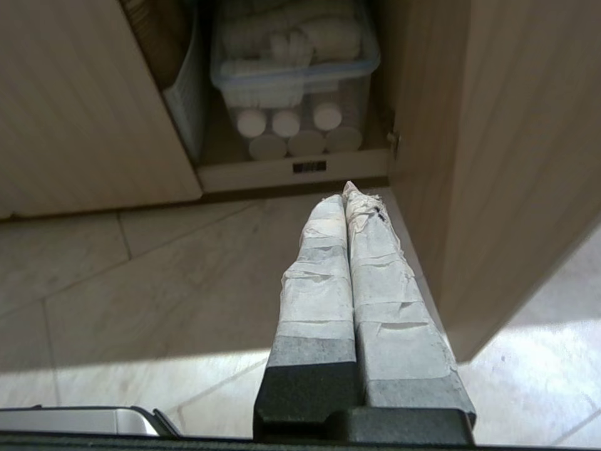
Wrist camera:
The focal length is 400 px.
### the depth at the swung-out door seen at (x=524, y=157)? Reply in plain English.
It's about 0.361 metres away.

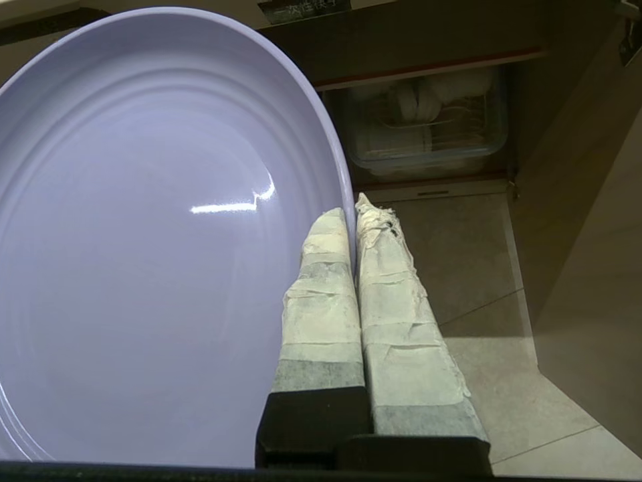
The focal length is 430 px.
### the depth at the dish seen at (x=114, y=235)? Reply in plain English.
It's about 0.176 metres away.

